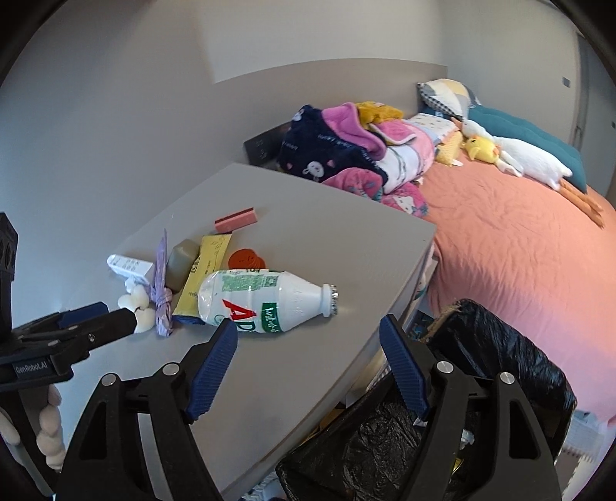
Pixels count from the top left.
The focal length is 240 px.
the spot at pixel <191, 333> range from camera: 240 mm
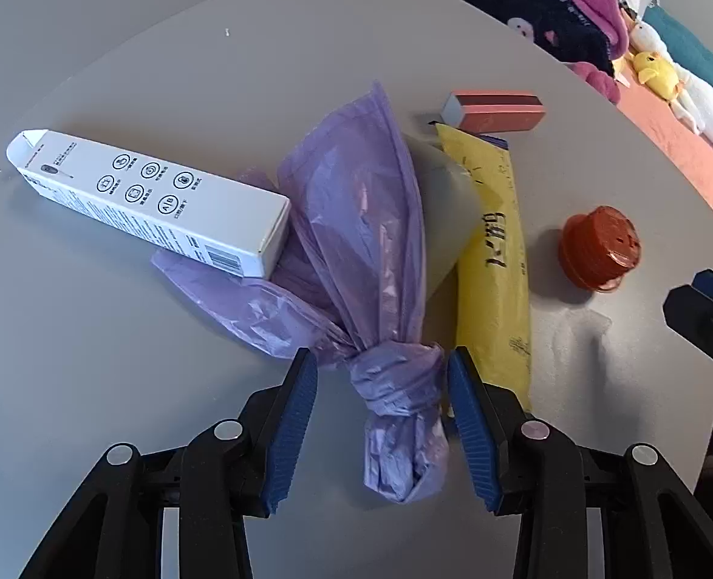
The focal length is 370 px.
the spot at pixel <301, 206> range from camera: 134 mm
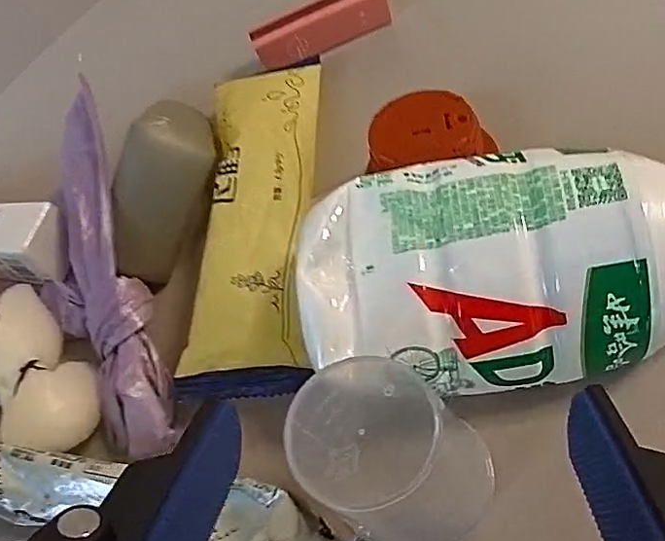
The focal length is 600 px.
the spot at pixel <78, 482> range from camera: 149 mm
